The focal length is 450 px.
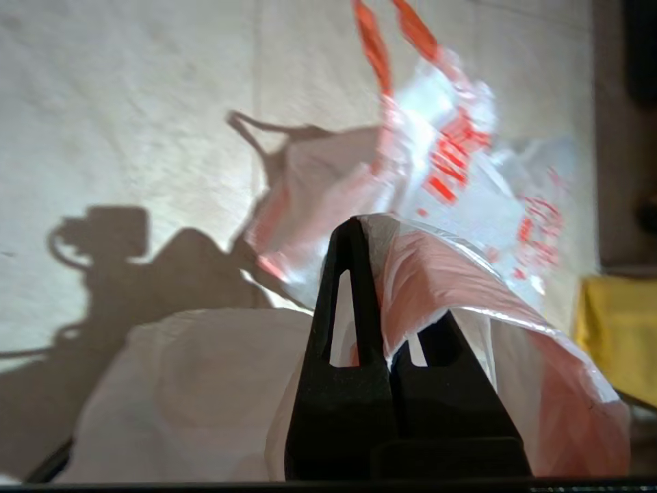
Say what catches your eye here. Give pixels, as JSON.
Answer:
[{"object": "new bag", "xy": [438, 287]}]

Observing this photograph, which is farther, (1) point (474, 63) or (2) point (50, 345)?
(1) point (474, 63)

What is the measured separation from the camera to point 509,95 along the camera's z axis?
64.7cm

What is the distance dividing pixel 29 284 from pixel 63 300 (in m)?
0.034

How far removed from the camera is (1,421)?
42.9 centimetres

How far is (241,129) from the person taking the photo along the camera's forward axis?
1.654 ft

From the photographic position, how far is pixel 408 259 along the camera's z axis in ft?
0.361

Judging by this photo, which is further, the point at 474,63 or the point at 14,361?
the point at 474,63

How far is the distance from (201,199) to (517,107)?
46.8 cm

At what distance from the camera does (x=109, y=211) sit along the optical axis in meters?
0.456

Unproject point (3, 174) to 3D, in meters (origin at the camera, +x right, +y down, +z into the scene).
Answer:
(-0.307, -0.068, 0.422)

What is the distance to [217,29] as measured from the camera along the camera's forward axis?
1.623 ft

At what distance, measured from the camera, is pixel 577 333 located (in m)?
0.627

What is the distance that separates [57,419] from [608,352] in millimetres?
657

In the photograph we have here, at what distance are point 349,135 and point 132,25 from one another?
0.860 ft

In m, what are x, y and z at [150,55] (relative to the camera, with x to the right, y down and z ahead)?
(-0.187, -0.200, 0.469)

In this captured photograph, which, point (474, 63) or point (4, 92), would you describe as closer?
point (4, 92)

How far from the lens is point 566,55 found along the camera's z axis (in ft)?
2.250
